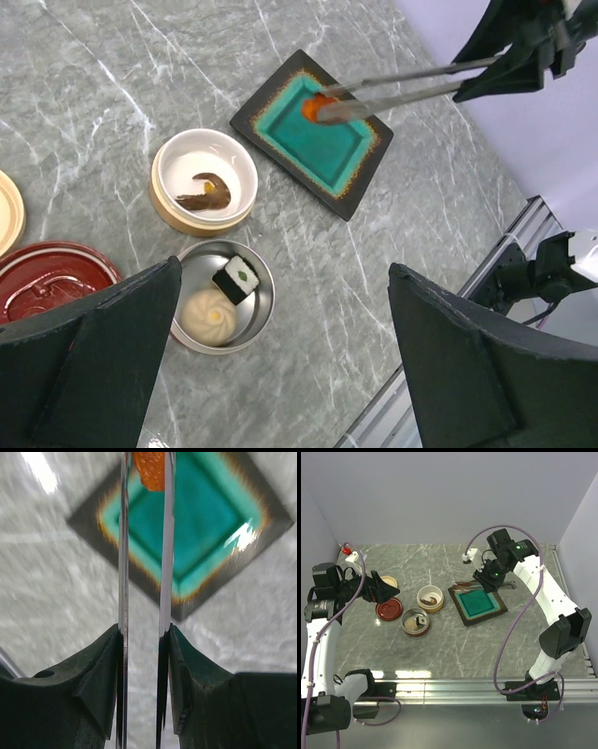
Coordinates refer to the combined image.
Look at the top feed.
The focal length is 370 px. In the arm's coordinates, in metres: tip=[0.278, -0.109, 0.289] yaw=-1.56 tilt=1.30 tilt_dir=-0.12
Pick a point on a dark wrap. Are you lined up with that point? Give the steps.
Dark wrap: pixel (234, 278)
Where the gripper would land if it went straight down: (182, 327)
Error right in the image ~ 0.047 m
Error up in the image ~ 0.054 m
Image right, in the arm's axes = (cos(yaw), sin(yaw)) = (cos(-1.56), sin(-1.56)) = (0.011, -1.000)
Image up, in the arm's axes = (-sin(yaw), cos(yaw)) = (1.000, 0.011)
Move = error right * image right + error up * image up = 0.047 * (0.011, -1.000) + 0.054 * (1.000, 0.011) = (0.055, -0.046) m
Goal = tip + move = (0.278, -0.109) + (0.055, -0.046) = (0.333, -0.155) m
Distance to move = sqrt(0.055**2 + (-0.046)**2) = 0.072 m
Lined up (within 0.02 m)? 0.072 >= 0.02, so no
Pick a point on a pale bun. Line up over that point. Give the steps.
Pale bun: pixel (206, 314)
Where the gripper would land if it went straight down: (182, 327)
Error right in the image ~ 0.021 m
Error up in the image ~ 0.015 m
Image right, in the arm's axes = (cos(yaw), sin(yaw)) = (cos(-1.56), sin(-1.56)) = (0.011, -1.000)
Image up, in the arm's axes = (-sin(yaw), cos(yaw)) = (1.000, 0.011)
Move = error right * image right + error up * image up = 0.021 * (0.011, -1.000) + 0.015 * (1.000, 0.011) = (0.015, -0.021) m
Goal = tip + move = (0.278, -0.109) + (0.015, -0.021) = (0.293, -0.130) m
Distance to move = sqrt(0.015**2 + (-0.021)**2) = 0.026 m
Lined up already (within 0.02 m)? 0.026 >= 0.02, so no
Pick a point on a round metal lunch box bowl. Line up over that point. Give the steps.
Round metal lunch box bowl: pixel (266, 280)
Where the gripper would land if it went straight down: (182, 327)
Error right in the image ~ 0.084 m
Error up in the image ~ 0.057 m
Image right, in the arm's axes = (cos(yaw), sin(yaw)) = (cos(-1.56), sin(-1.56)) = (0.011, -1.000)
Image up, in the arm's axes = (-sin(yaw), cos(yaw)) = (1.000, 0.011)
Move = error right * image right + error up * image up = 0.084 * (0.011, -1.000) + 0.057 * (1.000, 0.011) = (0.058, -0.083) m
Goal = tip + move = (0.278, -0.109) + (0.058, -0.083) = (0.336, -0.192) m
Distance to move = sqrt(0.058**2 + (-0.083)**2) = 0.101 m
Lined up already (within 0.02 m)? 0.101 >= 0.02, so no
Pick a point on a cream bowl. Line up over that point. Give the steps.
Cream bowl: pixel (164, 205)
Where the gripper would land if it went straight down: (182, 327)
Error right in the image ~ -0.034 m
Error up in the image ~ 0.120 m
Image right, in the arm's axes = (cos(yaw), sin(yaw)) = (cos(-1.56), sin(-1.56)) = (0.011, -1.000)
Image up, in the arm's axes = (-sin(yaw), cos(yaw)) = (1.000, 0.011)
Move = error right * image right + error up * image up = -0.034 * (0.011, -1.000) + 0.120 * (1.000, 0.011) = (0.120, 0.035) m
Goal = tip + move = (0.278, -0.109) + (0.120, 0.035) = (0.398, -0.074) m
Distance to move = sqrt(0.120**2 + 0.035**2) = 0.125 m
Lined up already (within 0.02 m)? 0.125 >= 0.02, so no
